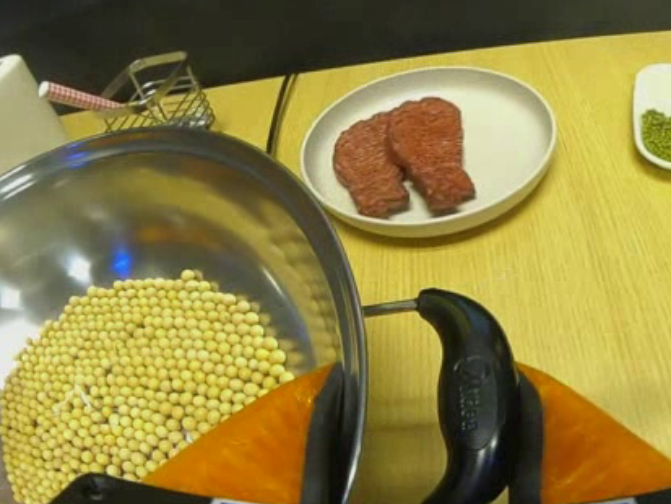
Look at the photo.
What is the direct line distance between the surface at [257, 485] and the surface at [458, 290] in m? 0.267
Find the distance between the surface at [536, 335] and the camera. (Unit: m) 0.296
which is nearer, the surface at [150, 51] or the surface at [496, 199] surface at [496, 199]
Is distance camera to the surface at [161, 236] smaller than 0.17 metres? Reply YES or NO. NO
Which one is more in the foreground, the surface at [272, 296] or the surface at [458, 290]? surface at [272, 296]
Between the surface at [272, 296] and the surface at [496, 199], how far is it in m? 0.188
